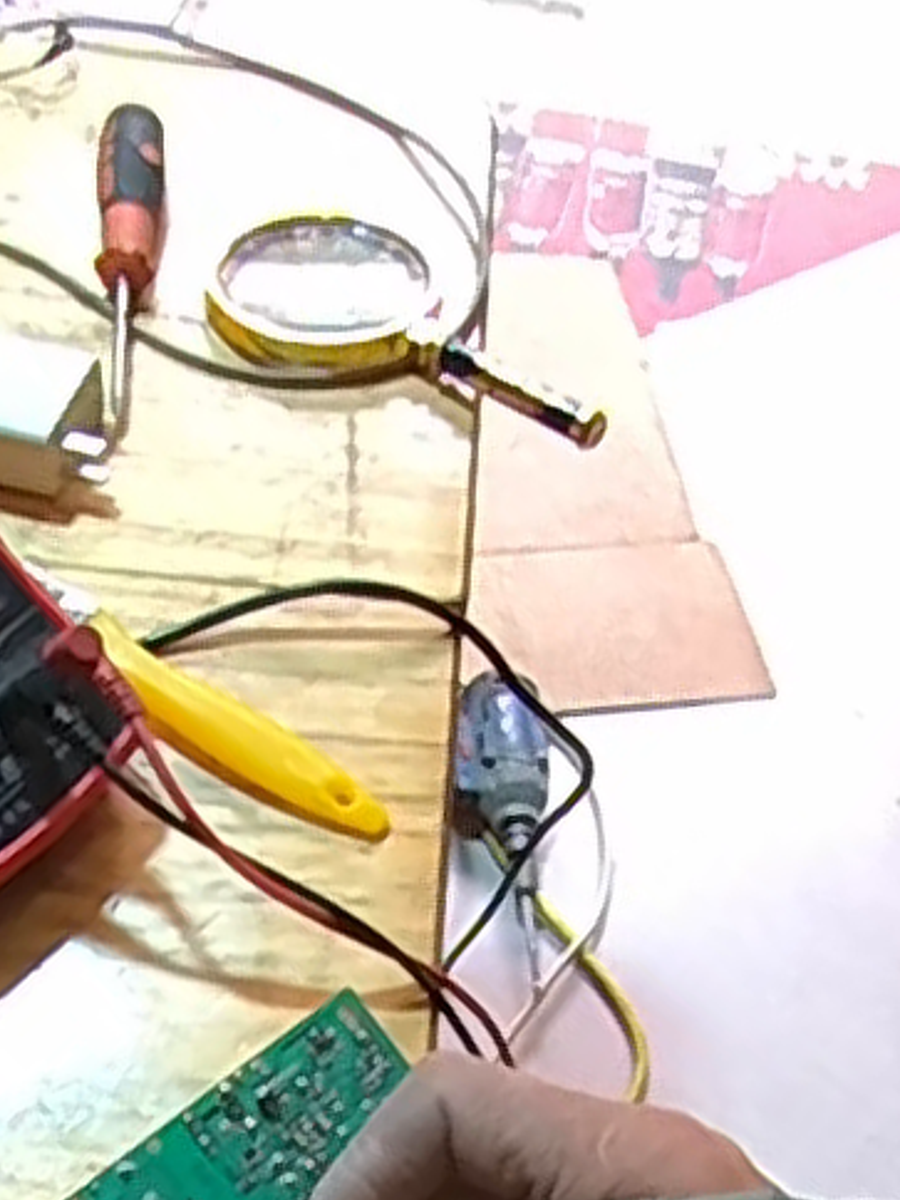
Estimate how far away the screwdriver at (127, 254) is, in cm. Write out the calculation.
Edge pixels: (129, 102), (123, 439)
Real span across the view: about 12.7 cm
Apparent span = sqrt((129 - 123)^2 + (439 - 102)^2) = 337 px
Focal length: about 1560 px
Depth = focal length * real span / apparent span = 1560 * 12.7 / 337 = 58.8 cm
